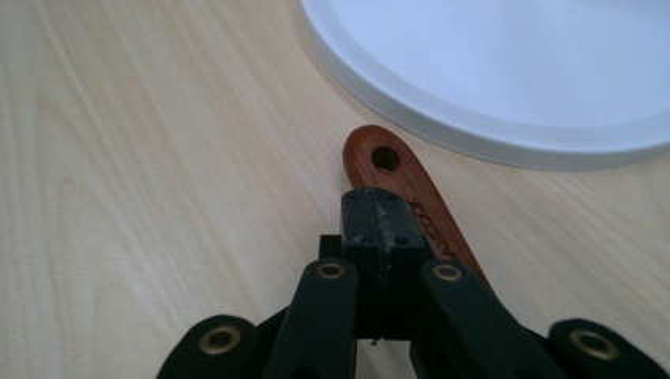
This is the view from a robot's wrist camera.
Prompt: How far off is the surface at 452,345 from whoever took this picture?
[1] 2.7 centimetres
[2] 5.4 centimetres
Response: [2] 5.4 centimetres

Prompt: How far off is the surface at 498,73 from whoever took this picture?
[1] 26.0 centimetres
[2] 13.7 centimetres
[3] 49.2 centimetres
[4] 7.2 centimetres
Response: [2] 13.7 centimetres

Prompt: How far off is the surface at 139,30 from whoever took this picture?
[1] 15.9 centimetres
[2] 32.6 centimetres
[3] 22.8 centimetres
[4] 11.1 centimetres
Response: [1] 15.9 centimetres

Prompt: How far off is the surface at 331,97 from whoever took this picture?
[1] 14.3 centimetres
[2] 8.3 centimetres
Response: [1] 14.3 centimetres

